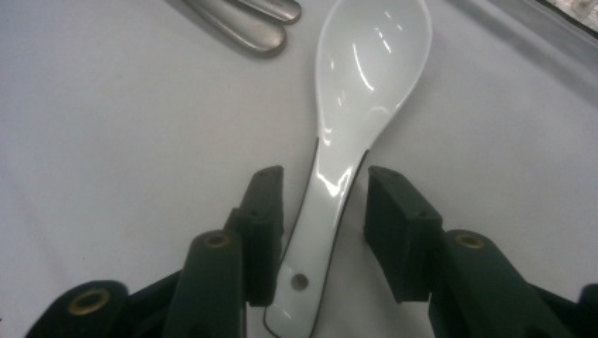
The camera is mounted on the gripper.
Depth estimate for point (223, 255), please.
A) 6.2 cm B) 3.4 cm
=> A
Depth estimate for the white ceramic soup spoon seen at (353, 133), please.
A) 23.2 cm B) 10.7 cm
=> B
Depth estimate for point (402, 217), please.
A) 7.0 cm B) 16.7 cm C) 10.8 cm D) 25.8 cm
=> A
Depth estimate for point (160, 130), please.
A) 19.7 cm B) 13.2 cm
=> B
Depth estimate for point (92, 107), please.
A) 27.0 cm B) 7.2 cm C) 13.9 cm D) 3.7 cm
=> C
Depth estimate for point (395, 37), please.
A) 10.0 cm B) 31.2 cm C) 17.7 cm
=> A
